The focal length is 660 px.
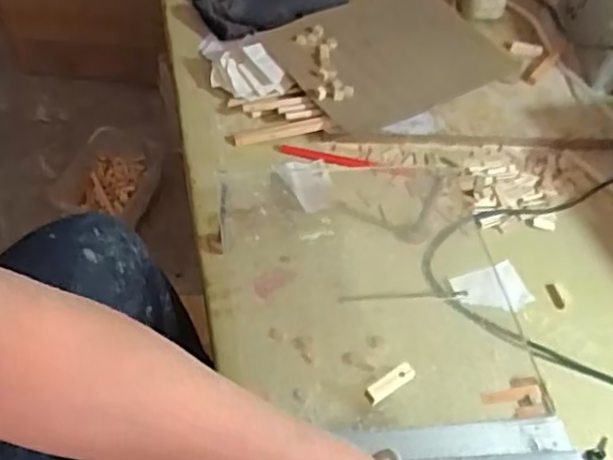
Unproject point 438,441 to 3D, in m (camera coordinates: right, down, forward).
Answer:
(0.089, 0.146, 0.456)

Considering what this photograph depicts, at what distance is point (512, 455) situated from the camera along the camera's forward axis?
0.449 metres

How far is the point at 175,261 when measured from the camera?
1374 mm

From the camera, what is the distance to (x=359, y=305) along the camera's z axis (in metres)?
0.534

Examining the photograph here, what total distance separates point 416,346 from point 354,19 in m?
0.487

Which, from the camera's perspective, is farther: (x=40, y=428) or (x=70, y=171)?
(x=70, y=171)

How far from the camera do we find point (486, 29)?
2.909ft

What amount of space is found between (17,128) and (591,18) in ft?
4.297

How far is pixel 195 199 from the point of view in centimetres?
68.0

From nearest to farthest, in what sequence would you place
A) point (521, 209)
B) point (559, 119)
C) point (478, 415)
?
point (478, 415) → point (521, 209) → point (559, 119)

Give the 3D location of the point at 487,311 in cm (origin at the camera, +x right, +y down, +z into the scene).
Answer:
(16.9, 8.0, 64.9)

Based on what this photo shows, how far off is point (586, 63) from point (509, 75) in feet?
0.282

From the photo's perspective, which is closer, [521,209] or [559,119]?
[521,209]

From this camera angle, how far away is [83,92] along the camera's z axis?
1596 mm

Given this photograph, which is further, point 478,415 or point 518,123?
point 518,123

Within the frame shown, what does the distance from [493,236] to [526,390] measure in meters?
0.241

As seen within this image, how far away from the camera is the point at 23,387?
0.291 meters

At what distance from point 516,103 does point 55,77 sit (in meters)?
1.181

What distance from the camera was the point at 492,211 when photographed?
2.399 ft

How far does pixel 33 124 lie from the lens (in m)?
1.611

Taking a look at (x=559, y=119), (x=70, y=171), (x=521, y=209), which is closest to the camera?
(x=521, y=209)

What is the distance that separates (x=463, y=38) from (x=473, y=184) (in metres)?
0.239

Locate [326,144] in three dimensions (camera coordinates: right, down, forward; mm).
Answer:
(19, -95, 761)
